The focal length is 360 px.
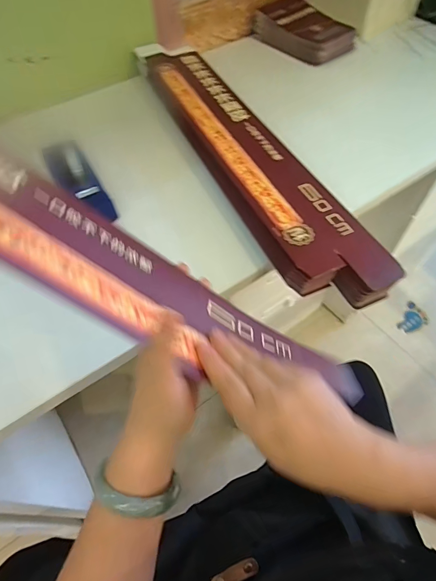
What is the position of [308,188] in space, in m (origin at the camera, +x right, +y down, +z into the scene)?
(0.133, -0.150, 0.528)

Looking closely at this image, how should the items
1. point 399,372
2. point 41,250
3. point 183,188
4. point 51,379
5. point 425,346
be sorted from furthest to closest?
1. point 425,346
2. point 399,372
3. point 183,188
4. point 51,379
5. point 41,250

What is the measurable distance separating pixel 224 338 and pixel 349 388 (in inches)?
6.90

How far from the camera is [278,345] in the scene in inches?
15.36

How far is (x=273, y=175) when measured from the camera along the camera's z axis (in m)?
0.554

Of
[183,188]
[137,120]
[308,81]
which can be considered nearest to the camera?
[183,188]

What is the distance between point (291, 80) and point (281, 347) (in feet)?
2.444

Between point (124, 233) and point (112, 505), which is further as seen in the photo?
point (124, 233)

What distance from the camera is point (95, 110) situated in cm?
69.7

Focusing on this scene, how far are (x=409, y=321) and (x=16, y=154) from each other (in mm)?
1344

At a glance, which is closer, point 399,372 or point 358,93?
point 358,93

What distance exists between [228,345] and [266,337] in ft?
0.264

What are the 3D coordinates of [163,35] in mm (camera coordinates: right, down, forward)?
(-123, -581, 815)

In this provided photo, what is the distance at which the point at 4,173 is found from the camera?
0.288m

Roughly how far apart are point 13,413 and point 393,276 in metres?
0.479

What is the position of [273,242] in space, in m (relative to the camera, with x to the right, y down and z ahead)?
(0.077, -0.066, 0.492)

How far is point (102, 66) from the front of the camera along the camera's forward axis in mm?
770

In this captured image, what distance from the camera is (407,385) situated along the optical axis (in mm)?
1225

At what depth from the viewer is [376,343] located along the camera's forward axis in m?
1.283

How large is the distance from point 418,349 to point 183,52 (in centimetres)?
127.9

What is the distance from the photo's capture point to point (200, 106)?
652mm

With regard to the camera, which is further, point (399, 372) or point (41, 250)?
point (399, 372)

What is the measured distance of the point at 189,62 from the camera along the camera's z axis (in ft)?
2.443
